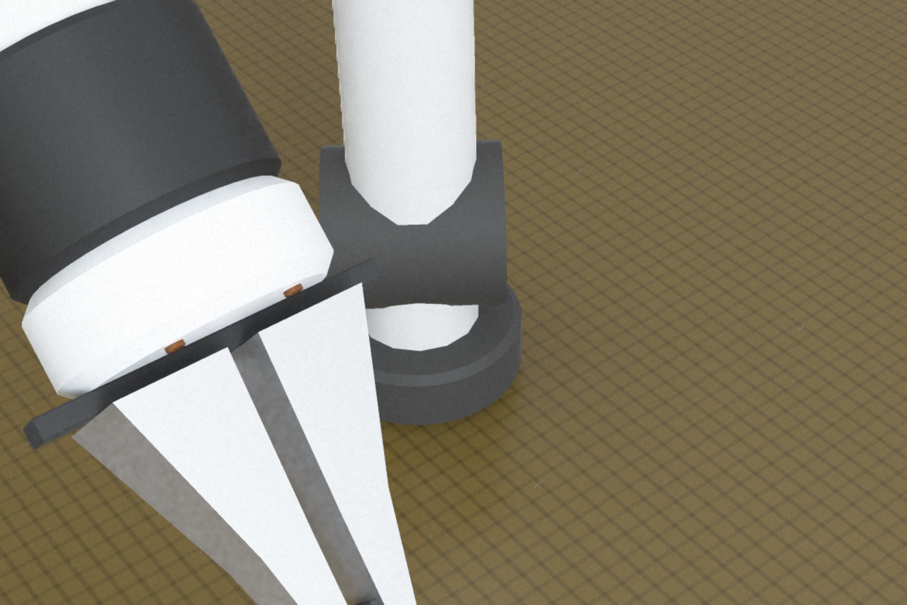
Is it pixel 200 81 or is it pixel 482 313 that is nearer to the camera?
pixel 200 81

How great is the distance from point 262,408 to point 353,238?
0.388 meters

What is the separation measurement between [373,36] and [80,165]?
14.41 inches

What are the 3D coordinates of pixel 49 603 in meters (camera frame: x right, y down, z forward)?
(-0.188, 0.140, 0.781)

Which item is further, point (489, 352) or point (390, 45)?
point (489, 352)

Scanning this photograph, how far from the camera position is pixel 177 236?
382 millimetres

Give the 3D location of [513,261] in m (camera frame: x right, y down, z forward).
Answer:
(0.034, -0.023, 0.965)

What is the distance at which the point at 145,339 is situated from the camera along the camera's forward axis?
1.254 feet

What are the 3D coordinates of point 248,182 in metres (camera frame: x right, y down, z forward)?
(-0.049, -0.029, 0.399)

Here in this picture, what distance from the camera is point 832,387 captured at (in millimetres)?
879

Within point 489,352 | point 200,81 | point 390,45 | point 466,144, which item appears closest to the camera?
point 200,81

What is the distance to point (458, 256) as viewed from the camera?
0.807m

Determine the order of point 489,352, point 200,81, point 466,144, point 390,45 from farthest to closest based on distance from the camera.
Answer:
point 489,352, point 466,144, point 390,45, point 200,81

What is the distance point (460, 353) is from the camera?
85.4cm

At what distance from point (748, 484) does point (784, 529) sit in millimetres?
33

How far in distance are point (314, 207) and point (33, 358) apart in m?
0.195

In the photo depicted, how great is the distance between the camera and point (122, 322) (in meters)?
0.382

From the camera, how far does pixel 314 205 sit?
1.010 meters

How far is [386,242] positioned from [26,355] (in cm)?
23.5

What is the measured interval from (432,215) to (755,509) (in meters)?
0.211

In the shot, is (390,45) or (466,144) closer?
(390,45)

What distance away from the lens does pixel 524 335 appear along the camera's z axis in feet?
3.005

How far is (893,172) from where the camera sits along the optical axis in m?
1.021
